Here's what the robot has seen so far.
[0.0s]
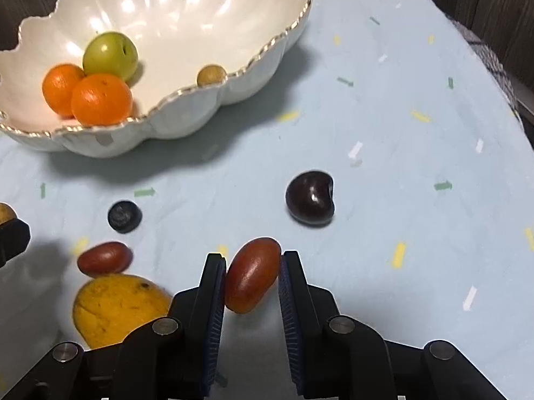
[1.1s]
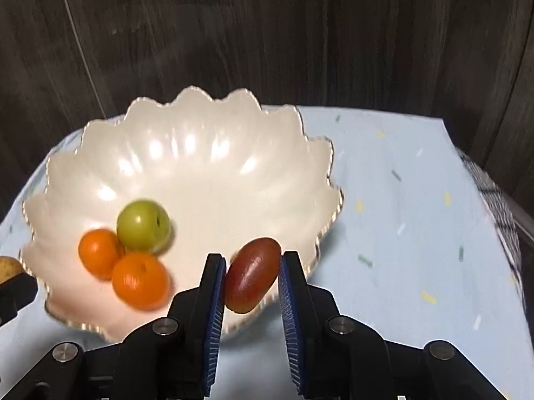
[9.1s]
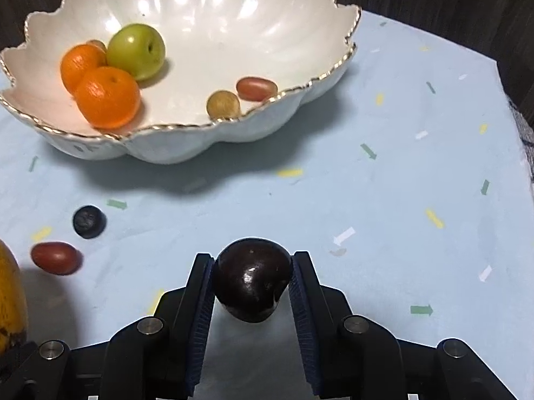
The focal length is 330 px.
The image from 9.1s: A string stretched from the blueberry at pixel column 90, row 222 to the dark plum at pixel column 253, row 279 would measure 0.12 m.
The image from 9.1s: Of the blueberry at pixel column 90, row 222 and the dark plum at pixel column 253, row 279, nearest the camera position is the dark plum.
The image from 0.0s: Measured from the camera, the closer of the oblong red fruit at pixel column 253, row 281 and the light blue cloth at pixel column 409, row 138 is the oblong red fruit.
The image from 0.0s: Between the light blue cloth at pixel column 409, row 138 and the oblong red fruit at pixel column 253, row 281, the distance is 0.16 m.
